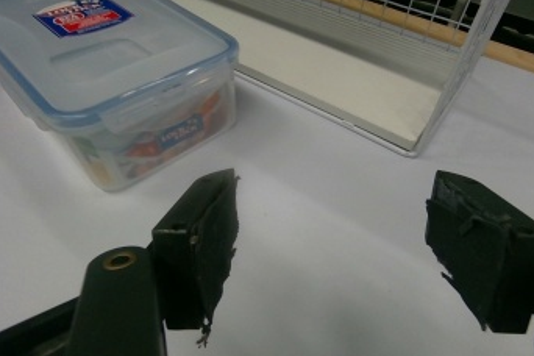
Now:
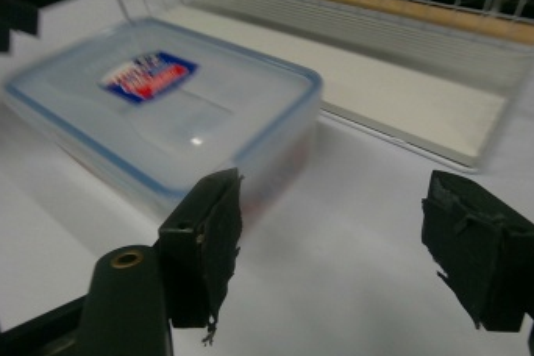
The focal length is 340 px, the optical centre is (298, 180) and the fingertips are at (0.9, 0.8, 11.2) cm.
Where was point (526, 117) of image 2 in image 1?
[463, 113]
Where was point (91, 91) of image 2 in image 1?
[24, 18]
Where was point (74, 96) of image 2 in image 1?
[7, 23]
